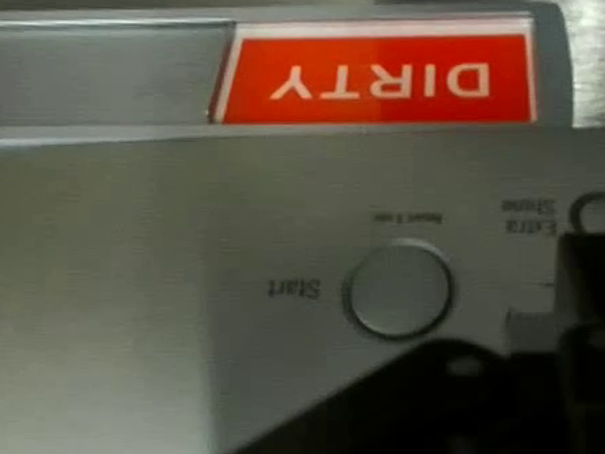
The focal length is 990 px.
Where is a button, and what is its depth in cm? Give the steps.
Position in the image: (397, 289)
Edges: (364, 328), (437, 255)
Apparent span = sqrt((437 - 364)^2 + (328 - 255)^2) = 103 px
True span: about 2.1 cm
Depth = focal length * true span / apparent span = 990 * 2.1 / 103 = 20.2 cm
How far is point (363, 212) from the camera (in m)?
0.21
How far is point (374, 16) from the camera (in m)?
0.27
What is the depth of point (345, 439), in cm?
10.5
